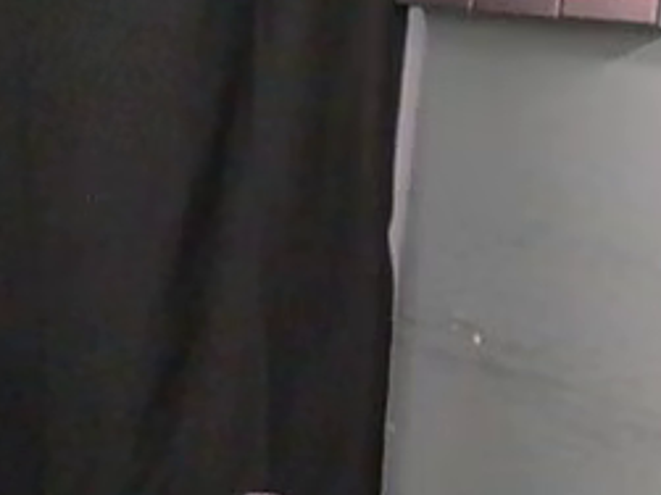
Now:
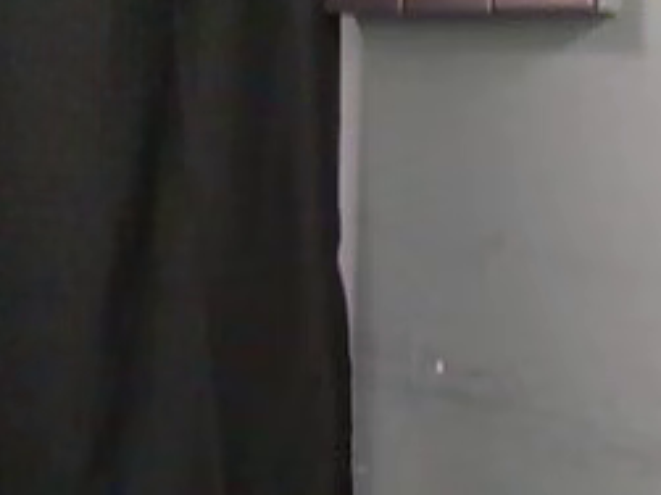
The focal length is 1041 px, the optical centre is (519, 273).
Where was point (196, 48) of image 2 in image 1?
[275, 28]
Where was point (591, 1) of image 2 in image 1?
[653, 18]
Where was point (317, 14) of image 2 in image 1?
[388, 5]
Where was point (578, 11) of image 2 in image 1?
[638, 26]
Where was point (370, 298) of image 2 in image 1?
[413, 272]
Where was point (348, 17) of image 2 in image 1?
[417, 9]
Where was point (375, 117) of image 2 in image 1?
[432, 104]
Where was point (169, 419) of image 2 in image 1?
[222, 371]
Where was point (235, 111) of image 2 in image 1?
[306, 90]
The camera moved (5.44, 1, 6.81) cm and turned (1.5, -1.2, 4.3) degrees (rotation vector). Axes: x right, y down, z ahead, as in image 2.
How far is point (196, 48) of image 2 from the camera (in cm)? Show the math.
Same point in image 1: (275, 28)
Lens distortion: small
With the camera's turn undone = (275, 28) rotated by (-1.5, 1.2, -4.3) degrees = (283, 76)
Disparity in x = 283 - 196 = 87 px
Pixels from centre = 283 - 519 = -236 px
Depth = (focal length * move right - pixels from centre * move ahead) / disparity = (1041 * 5.44 - (-236) * 6.81) / 87 = (5663.04 - (-1607.16)) / 87 = 7270.2 / 87 = 83.6 cm
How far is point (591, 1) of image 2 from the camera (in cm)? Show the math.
Same point in image 1: (653, 18)
Lens distortion: small
With the camera's turn undone = (653, 18) rotated by (-1.5, 1.2, -4.3) degrees = (656, 36)
Disparity in x = 656 - 591 = 65 px
Pixels from centre = 656 - 519 = 137 px
Depth = (focal length * move right - pixels from centre * move ahead) / disparity = (1041 * 5.44 - 137 * 6.81) / 65 = (5663.04 - 932.97) / 65 = 4730.07 / 65 = 72.8 cm
